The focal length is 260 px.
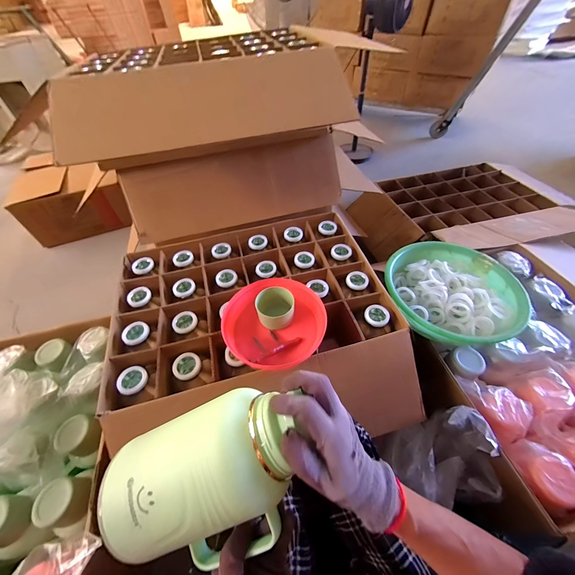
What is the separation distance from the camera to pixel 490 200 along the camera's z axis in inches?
49.70

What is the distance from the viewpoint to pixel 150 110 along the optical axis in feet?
2.40

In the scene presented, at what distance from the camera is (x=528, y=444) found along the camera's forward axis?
0.58 m

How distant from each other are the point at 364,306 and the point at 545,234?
899 mm

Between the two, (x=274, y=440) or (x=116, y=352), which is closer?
(x=274, y=440)

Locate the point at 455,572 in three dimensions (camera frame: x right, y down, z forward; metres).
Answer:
(0.165, 0.280, 0.256)

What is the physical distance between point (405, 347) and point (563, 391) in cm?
40.6

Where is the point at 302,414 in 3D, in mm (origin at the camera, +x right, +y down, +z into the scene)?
(14, 120, 247)

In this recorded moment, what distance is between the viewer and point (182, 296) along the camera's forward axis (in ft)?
2.30

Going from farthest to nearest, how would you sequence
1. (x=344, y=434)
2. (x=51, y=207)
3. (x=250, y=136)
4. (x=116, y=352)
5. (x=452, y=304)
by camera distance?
1. (x=51, y=207)
2. (x=250, y=136)
3. (x=452, y=304)
4. (x=116, y=352)
5. (x=344, y=434)

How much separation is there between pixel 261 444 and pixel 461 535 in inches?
8.96

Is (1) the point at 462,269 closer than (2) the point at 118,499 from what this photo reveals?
No

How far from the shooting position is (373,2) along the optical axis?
1555mm

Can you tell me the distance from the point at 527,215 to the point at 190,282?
1396mm

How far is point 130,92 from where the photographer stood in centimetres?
69.2

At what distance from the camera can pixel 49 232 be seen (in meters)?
1.44

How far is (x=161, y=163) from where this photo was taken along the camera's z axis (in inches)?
31.85

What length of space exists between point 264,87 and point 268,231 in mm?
405

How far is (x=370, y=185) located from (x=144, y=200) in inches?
35.21

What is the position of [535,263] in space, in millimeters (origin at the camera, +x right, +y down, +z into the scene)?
(877, -86, 923)

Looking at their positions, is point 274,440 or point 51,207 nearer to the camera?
point 274,440

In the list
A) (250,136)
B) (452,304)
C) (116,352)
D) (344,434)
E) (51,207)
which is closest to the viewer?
(344,434)

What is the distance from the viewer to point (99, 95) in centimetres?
65.8
